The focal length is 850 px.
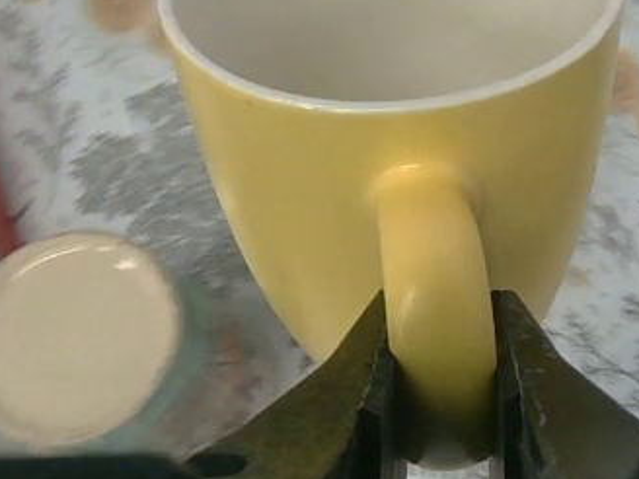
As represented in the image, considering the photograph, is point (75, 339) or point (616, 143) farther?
point (616, 143)

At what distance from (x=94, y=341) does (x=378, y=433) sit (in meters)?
0.229

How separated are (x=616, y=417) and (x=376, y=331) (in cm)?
4.0

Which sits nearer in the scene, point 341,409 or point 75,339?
point 341,409

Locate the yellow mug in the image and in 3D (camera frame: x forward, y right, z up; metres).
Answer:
(400, 57), at (0.191, 0.019, 0.042)

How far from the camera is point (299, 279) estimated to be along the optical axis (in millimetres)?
155

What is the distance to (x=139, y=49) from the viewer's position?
1.624ft

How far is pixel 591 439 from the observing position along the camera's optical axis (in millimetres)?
79

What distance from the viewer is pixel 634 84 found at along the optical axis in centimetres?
45.2

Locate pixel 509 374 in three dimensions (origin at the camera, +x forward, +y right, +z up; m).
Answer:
(0.102, 0.023, -0.017)

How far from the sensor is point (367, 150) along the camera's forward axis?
0.411 ft

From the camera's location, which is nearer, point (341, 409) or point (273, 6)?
point (341, 409)

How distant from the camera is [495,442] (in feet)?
0.390

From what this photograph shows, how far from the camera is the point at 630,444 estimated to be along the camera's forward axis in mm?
77

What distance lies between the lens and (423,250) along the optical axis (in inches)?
4.50

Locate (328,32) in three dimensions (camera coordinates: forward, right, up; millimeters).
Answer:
(187, 2, 46)

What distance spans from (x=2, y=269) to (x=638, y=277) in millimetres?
293

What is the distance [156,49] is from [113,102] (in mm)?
39
